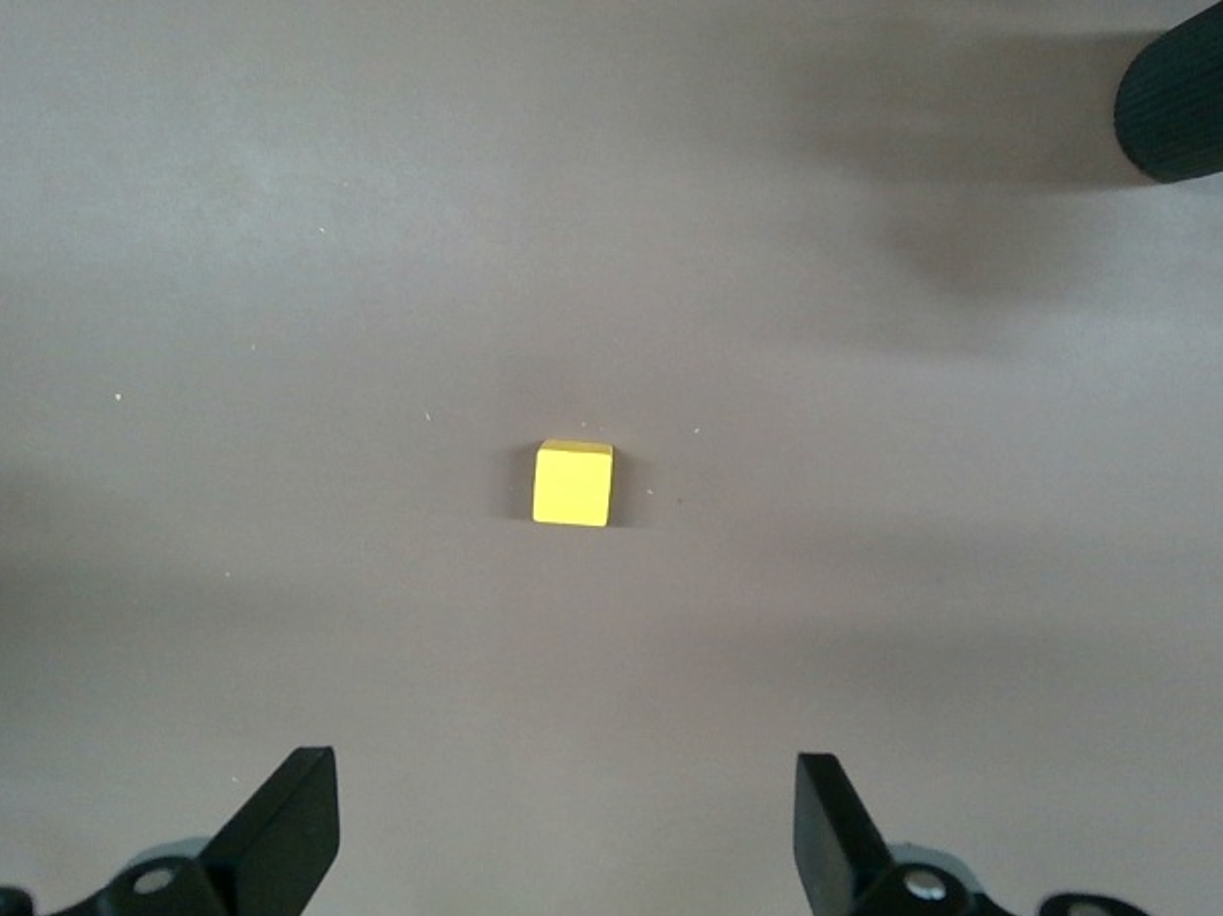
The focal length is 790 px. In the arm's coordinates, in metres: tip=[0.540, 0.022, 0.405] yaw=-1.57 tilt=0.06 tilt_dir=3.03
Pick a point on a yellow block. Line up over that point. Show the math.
Yellow block: pixel (573, 470)
Going straight down, the gripper lands at: (607, 485)
Offset right in the image ≈ -0.023 m
Offset up in the image ≈ 0.011 m
Image right, in the arm's axes = (cos(yaw), sin(yaw)) = (cos(-1.57), sin(-1.57)) = (0.001, -1.000)
Image up, in the arm's axes = (-sin(yaw), cos(yaw)) = (1.000, 0.001)
Move = offset right · image right + offset up · image up = -0.023 · (0.001, -1.000) + 0.011 · (1.000, 0.001) = (0.011, 0.023) m
Goal = tip + move = (0.540, 0.022) + (0.011, 0.023) = (0.551, 0.045) m
Length of the move = √(0.011² + 0.023²) = 0.025 m
Lined up already (within 0.02 m)? 0.025 ≥ 0.02, so no
